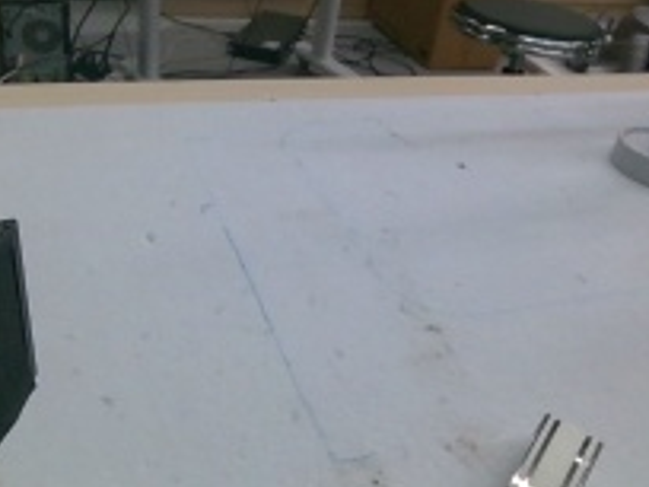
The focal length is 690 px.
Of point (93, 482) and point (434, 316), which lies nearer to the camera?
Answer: Point (93, 482)
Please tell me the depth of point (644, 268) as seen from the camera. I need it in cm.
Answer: 32.3 centimeters
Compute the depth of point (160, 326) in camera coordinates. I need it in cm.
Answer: 24.7 centimeters
